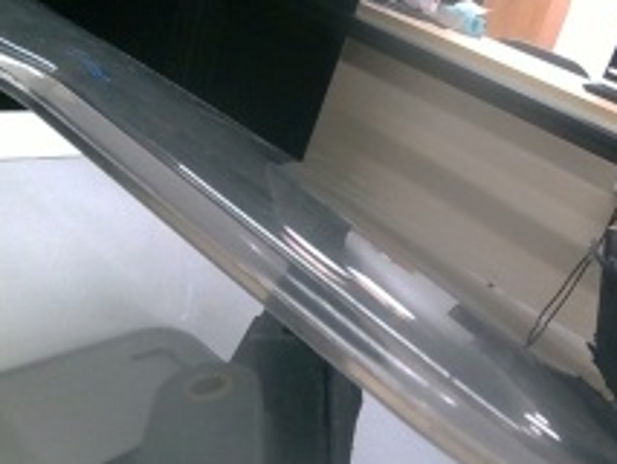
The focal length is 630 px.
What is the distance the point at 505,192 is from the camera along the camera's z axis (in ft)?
4.70

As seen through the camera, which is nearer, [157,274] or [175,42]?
[157,274]

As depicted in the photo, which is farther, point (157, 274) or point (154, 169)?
point (157, 274)

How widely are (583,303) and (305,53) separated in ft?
2.67

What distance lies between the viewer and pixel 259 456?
0.193ft

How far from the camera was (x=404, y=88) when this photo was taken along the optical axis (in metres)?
1.57

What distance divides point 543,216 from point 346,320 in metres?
1.41

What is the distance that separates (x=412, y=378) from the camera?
2.66 inches

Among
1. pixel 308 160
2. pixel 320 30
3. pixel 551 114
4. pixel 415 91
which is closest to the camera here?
pixel 551 114

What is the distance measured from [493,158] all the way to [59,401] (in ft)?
4.25

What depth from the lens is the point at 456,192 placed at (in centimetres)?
152.3

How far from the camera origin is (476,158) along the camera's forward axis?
146.8 cm

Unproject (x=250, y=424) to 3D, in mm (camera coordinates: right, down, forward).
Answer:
(-5, 19, 63)

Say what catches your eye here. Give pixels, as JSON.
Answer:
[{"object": "lid", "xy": [291, 253]}]

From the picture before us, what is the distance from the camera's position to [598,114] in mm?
1216

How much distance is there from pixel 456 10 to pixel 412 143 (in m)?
0.47

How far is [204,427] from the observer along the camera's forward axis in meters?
0.06

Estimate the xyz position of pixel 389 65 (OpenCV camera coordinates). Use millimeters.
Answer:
(209, -423, 1592)
